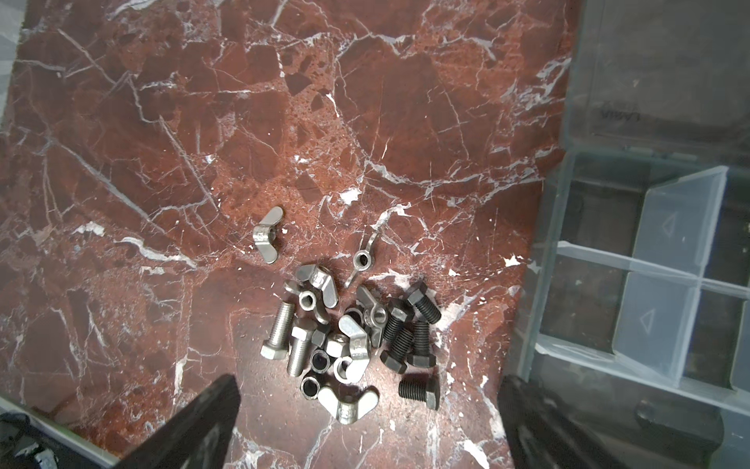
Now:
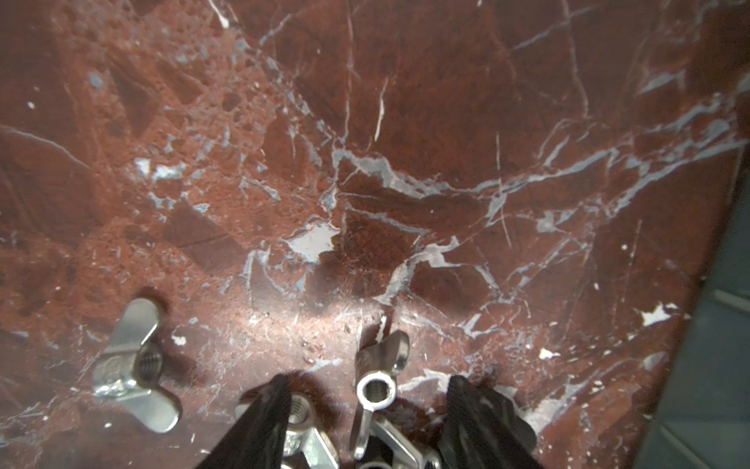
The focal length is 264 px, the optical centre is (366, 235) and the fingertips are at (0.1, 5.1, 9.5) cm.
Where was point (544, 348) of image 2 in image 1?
[451, 269]
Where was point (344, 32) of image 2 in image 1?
[376, 121]
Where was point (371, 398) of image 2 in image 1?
[359, 265]
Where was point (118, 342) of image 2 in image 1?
[265, 221]
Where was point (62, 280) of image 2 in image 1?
[251, 196]
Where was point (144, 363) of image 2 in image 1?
[270, 234]
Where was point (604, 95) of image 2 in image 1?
[475, 152]
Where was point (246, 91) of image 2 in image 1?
[339, 137]
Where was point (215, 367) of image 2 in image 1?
[294, 247]
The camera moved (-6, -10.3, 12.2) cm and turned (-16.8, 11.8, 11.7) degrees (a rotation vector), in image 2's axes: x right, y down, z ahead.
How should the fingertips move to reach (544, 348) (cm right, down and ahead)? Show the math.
Same point in image 1: (451, 269)
Lens distortion: small
Without the rotation = (451, 269) rotated by (16.8, -11.8, -11.7) degrees = (392, 179)
Parallax in y = 179 − 348 = -169 px
Pixels from centre = 179 − 235 = -56 px
Depth = (focal length × move down − pixels from centre × move ahead) / parallax = (264 × (-10.3) − (-56) × 12.2) / (-169) = (-2719.2 − (-683.2)) / (-169) = -2036 / (-169) = 12.0 cm
Right of the camera ≈ 8.1 cm
Down from the camera ≈ 4.9 cm
From the fingertips = (right, down, depth) − fingertips = (8.1, 4.9, 12.0) − (0.1, 5.1, 9.5) = (8.0, -0.2, 2.5) cm
Between the fingers? no
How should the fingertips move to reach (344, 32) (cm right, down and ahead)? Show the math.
Same point in image 1: (376, 121)
Lens distortion: small, but non-square pixels can throw off triangulation
Estimated depth ≈ 9.2 cm
Right of the camera ≈ -0.8 cm
Down from the camera ≈ -6.6 cm
From the fingertips = (right, down, depth) − fingertips = (-0.8, -6.6, 9.2) − (0.1, 5.1, 9.5) = (-0.9, -11.7, -0.3) cm
Between the fingers? no
